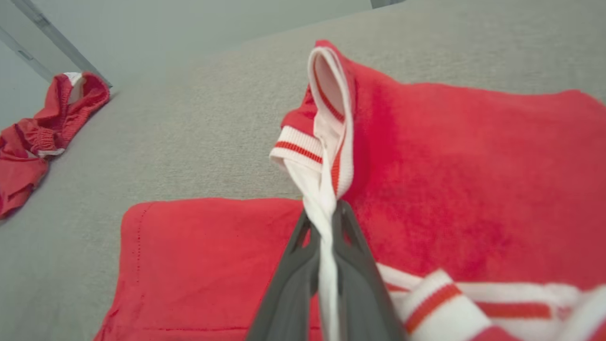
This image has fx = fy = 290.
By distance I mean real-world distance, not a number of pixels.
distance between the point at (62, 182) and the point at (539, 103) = 468 millimeters
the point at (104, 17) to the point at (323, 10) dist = 578 millimeters
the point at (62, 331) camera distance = 208 millimeters
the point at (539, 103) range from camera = 149 millimeters
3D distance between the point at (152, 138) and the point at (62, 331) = 194 millimeters
